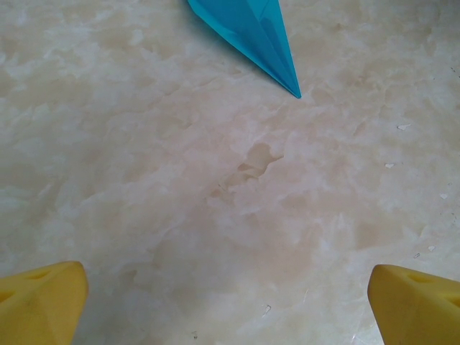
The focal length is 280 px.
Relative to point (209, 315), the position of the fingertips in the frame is higher.
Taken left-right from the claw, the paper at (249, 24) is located 2.3 centimetres right.
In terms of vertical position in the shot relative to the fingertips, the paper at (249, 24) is further up.
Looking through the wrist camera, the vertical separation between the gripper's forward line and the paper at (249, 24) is 8.4 centimetres up.
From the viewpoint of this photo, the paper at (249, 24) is 30.2 centimetres away.
